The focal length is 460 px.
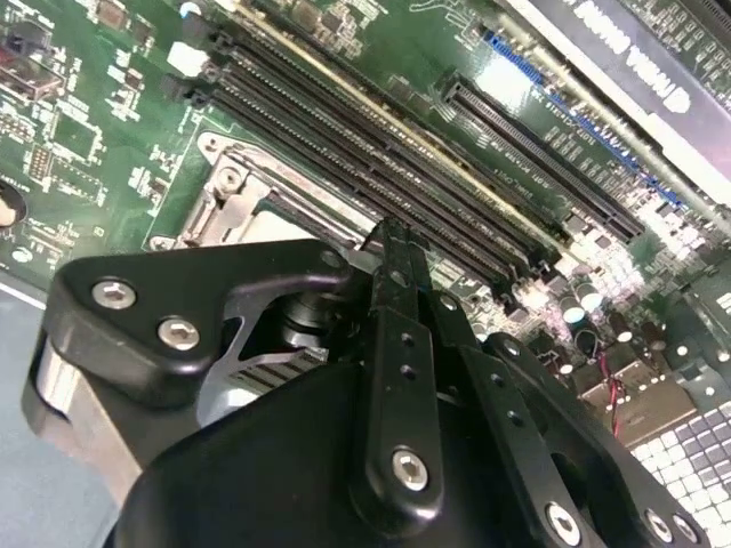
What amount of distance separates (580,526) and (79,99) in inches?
7.64

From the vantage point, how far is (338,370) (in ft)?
0.28

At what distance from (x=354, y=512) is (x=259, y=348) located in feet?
0.17

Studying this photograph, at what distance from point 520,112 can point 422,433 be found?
122 millimetres

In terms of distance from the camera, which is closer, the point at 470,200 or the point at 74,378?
the point at 74,378

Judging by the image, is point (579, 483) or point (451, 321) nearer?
point (579, 483)

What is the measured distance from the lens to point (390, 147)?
16.0 centimetres

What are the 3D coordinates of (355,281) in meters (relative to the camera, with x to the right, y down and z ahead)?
(-0.002, 0.002, 0.117)

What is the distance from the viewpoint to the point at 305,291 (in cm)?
10.2

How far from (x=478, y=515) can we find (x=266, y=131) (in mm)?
137

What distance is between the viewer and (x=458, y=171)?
16.3 cm

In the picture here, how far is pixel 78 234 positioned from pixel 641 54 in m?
0.21

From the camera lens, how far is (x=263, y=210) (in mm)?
175

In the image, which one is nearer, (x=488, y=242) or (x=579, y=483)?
(x=579, y=483)

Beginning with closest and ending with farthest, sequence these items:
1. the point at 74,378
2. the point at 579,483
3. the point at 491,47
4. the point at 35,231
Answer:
the point at 74,378 < the point at 579,483 < the point at 491,47 < the point at 35,231

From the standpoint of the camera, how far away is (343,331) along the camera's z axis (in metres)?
0.11

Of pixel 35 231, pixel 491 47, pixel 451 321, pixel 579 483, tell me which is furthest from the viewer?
pixel 35 231

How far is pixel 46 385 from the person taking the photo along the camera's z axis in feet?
0.24

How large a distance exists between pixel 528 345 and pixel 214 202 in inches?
5.99

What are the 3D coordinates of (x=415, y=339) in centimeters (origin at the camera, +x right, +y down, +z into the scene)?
(1.1, 1.4, 9.3)

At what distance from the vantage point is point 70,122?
0.17 metres

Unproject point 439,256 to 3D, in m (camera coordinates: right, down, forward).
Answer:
(0.031, -0.007, 0.189)

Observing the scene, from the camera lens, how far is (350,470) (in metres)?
0.06
